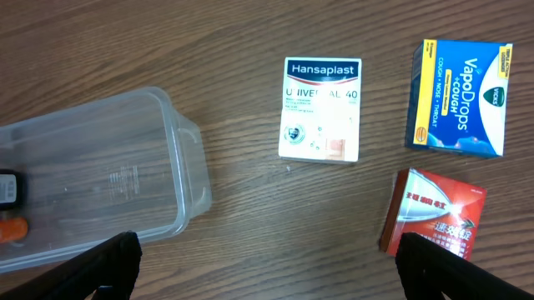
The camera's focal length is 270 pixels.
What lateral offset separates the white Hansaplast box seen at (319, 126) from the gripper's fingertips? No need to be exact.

5 centimetres right

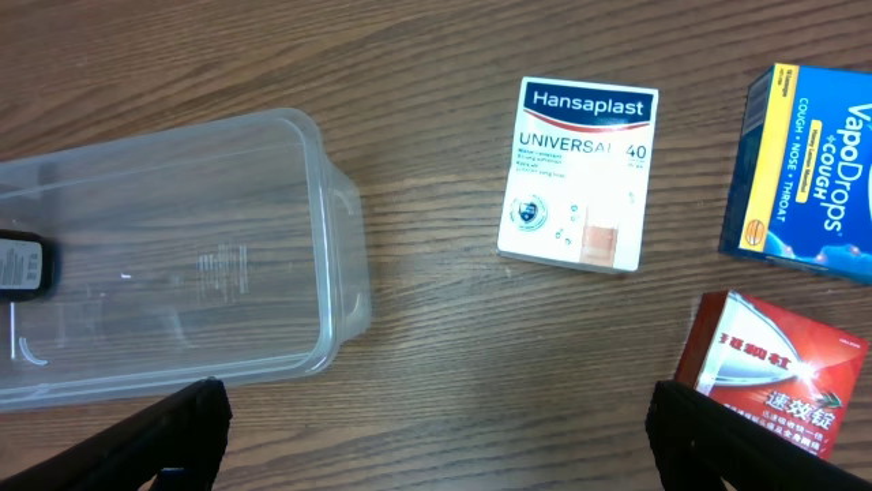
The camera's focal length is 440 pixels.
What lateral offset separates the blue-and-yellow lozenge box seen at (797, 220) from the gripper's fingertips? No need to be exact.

20 centimetres right

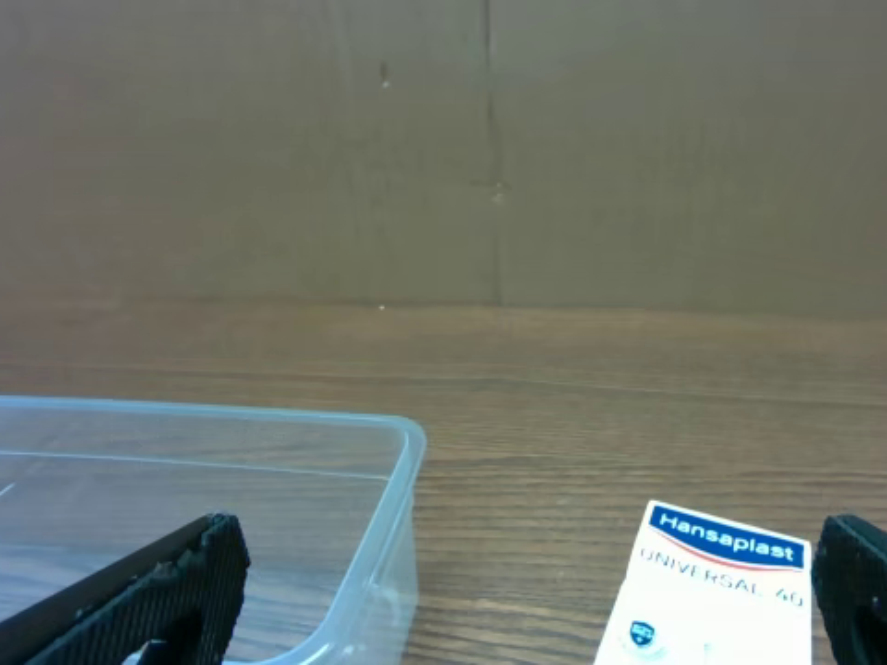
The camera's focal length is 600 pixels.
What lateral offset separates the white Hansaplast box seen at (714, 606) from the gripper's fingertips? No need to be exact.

8 centimetres right

